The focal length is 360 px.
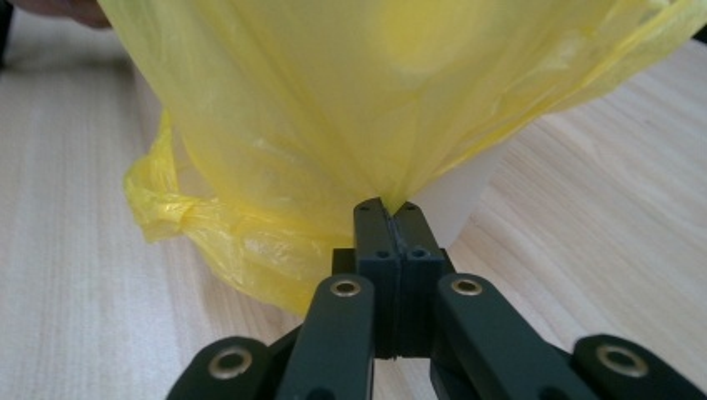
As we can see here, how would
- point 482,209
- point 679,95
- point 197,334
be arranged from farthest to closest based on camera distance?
point 679,95, point 482,209, point 197,334

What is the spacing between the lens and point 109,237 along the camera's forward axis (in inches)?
6.81

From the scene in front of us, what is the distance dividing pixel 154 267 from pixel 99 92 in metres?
0.160

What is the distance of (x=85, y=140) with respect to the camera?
216 mm

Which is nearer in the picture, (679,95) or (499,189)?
(499,189)

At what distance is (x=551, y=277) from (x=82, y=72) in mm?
334

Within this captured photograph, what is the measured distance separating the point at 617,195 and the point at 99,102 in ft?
1.101

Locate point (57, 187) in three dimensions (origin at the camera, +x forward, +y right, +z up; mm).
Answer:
(192, -157, 7)

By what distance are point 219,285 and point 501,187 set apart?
0.530ft

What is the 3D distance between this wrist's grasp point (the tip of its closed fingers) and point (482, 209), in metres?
0.108

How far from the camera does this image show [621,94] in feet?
0.957

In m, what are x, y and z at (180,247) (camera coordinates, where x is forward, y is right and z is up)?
(0.173, -0.082, -0.023)

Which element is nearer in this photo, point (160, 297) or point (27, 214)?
point (160, 297)

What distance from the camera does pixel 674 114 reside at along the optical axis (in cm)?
27.7

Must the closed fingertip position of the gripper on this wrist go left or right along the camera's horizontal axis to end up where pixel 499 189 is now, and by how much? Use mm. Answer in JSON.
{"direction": "right", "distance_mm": 77}

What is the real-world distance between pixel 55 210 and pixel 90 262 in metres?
0.042

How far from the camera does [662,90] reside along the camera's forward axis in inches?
11.75

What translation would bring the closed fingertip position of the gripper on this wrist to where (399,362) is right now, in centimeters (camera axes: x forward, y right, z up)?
(2.6, 0.9, -5.6)

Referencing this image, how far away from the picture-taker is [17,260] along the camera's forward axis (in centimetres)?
16.3

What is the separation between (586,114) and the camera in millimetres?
269

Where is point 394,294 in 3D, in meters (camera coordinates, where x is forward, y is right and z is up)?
(0.077, 0.009, -0.020)

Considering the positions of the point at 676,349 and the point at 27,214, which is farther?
the point at 27,214

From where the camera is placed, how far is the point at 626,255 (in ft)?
0.610

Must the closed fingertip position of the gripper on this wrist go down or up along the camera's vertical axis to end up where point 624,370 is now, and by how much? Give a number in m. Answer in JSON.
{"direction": "down", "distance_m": 0.018}

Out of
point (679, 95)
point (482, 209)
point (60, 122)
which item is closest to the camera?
point (482, 209)

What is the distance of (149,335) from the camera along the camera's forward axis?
0.145 m

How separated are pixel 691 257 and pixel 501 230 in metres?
0.099
